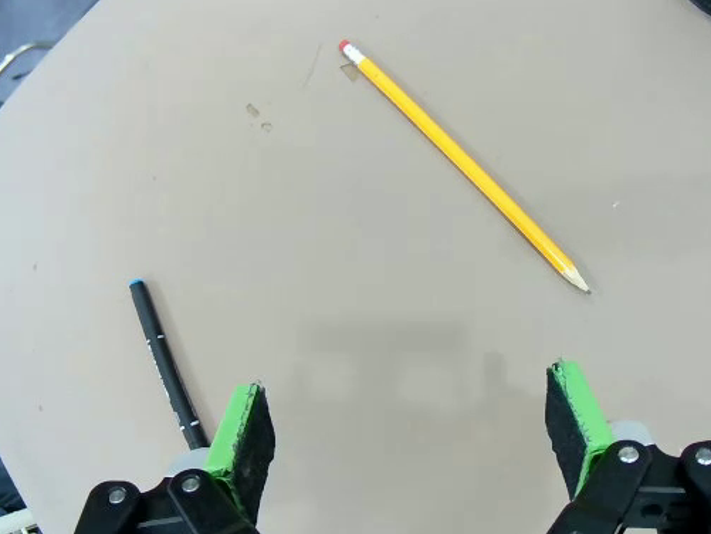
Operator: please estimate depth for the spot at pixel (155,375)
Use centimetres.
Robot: 28.1cm
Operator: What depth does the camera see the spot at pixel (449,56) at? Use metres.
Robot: 0.253m
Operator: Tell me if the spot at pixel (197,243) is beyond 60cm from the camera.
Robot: no
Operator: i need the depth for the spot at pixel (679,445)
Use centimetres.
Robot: 21.2cm
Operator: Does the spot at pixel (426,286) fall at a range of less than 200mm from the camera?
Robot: no
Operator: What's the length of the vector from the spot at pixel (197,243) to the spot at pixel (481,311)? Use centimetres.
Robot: 15.7cm
